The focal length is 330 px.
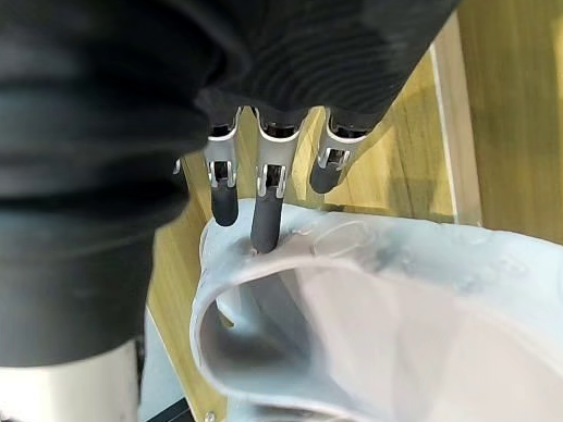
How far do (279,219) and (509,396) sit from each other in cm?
11.0

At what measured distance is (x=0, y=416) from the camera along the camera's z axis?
1.74 inches

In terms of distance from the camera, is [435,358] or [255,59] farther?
[435,358]

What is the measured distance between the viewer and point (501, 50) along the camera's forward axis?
0.217 meters

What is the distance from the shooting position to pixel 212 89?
69 mm

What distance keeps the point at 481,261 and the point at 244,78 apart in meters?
0.116

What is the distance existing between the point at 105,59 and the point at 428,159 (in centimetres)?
14.4

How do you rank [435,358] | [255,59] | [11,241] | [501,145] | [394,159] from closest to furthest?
[11,241] → [255,59] → [435,358] → [394,159] → [501,145]

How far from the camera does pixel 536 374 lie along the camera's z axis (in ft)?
0.384

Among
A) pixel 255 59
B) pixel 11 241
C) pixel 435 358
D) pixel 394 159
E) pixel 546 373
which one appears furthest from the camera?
pixel 394 159

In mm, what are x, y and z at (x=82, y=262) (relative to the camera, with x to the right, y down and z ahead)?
(-29, 7, 44)

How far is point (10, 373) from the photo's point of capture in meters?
0.043

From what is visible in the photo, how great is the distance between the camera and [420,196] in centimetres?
16.2

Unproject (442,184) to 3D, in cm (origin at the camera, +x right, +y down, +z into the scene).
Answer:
(7.1, -1.1, 15.5)

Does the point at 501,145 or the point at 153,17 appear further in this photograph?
the point at 501,145

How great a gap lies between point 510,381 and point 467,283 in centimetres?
3.8

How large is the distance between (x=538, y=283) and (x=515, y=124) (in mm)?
140

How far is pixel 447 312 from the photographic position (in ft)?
0.428

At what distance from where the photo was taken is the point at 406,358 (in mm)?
146

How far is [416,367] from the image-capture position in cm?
14.5

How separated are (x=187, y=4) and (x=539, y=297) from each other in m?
0.137

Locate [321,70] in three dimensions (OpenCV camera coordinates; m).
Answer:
(0.008, -0.029, 0.072)

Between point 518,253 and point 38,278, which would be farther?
point 518,253
